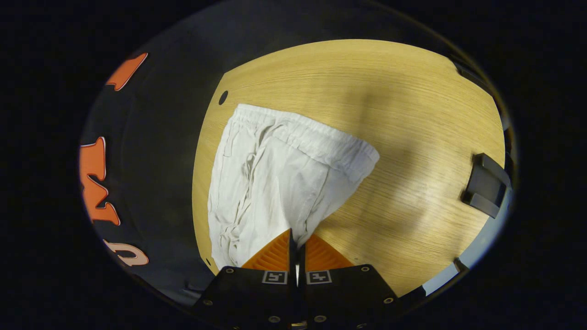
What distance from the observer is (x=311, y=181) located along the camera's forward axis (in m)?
0.162

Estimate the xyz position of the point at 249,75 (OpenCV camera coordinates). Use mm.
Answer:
(-121, -283, 307)

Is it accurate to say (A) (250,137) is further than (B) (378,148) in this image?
Yes

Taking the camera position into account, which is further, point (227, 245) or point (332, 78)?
point (227, 245)

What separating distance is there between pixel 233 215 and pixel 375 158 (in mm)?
277

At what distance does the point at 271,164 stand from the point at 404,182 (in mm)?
170

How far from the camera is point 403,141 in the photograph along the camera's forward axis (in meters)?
0.117

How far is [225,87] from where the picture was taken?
15.68 inches

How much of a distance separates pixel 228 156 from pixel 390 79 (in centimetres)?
32.4

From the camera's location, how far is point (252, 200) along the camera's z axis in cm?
22.6

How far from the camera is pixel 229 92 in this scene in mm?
360

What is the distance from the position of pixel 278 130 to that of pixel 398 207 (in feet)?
0.629

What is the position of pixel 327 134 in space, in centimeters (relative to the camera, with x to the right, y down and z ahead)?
(3.9, -4.6, 16.5)

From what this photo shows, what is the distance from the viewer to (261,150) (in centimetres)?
21.9

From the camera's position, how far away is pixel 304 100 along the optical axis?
0.195 m

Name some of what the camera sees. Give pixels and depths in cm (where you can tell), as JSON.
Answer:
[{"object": "black bracket", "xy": [486, 185]}, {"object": "waist", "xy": [312, 137], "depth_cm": 17.6}, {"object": "drawstring", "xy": [247, 167], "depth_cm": 23.6}]

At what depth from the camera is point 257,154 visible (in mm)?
224

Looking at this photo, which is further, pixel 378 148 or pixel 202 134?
pixel 202 134
